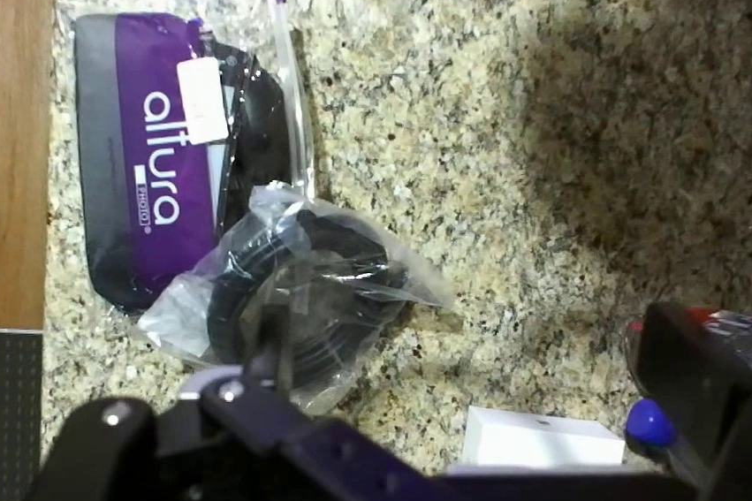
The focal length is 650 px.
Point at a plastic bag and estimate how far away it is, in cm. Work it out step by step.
Position in the image: (193, 118)
Opposite edges: (170, 13), (207, 251)
Span in the image = sqrt((207 - 170)**2 + (251 - 13)**2) = 241 px
Real span ~ 15.2 cm
Distance = focal length * real span / span in the image = 650 * 15.2 / 241 = 41.0 cm
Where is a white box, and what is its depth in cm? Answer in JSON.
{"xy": [515, 439], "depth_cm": 44.3}
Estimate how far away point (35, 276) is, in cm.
131.8
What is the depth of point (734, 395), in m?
0.125
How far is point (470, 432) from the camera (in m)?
0.474
